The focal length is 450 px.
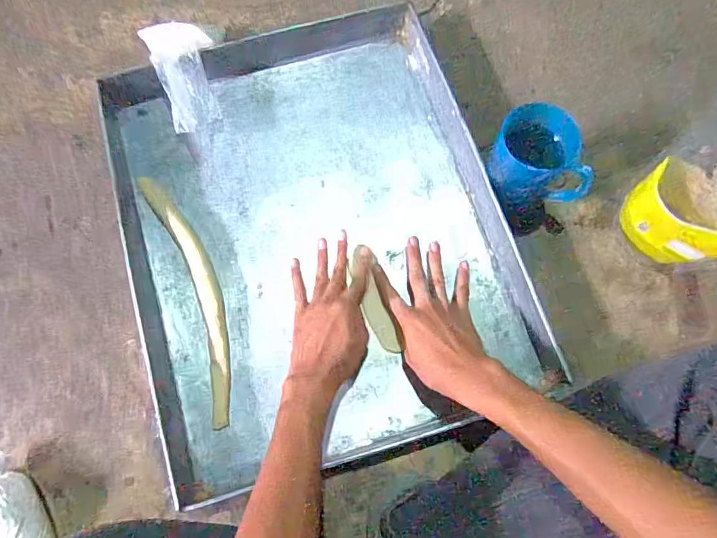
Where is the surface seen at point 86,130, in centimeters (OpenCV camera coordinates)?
(-35.8, -18.2, 58.3)

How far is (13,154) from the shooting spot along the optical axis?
563mm

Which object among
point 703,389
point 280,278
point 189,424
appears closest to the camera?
point 703,389

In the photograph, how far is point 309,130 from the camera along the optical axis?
58.4 cm

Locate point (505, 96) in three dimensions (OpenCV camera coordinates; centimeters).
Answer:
(19.2, -22.6, 60.2)

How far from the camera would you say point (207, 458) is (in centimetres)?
47.2

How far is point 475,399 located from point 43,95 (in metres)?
0.655

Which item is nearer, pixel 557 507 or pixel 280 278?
pixel 557 507

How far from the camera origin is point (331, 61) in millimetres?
598

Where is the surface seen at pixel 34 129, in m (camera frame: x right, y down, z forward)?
(-0.424, -0.182, 0.578)

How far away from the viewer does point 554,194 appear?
0.507 metres

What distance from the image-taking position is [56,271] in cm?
53.9

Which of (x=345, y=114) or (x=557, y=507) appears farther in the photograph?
(x=345, y=114)

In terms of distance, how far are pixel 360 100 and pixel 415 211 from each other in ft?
0.551

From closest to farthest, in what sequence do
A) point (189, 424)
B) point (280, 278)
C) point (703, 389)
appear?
1. point (703, 389)
2. point (189, 424)
3. point (280, 278)

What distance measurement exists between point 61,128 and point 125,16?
0.601 feet

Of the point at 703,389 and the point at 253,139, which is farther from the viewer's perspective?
the point at 253,139

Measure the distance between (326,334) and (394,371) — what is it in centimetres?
10.0

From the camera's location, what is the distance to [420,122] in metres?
0.588

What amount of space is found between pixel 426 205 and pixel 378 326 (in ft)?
0.534

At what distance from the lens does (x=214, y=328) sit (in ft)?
1.669

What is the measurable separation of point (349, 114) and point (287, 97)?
0.084 meters

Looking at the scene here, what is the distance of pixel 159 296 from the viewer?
52.2 centimetres
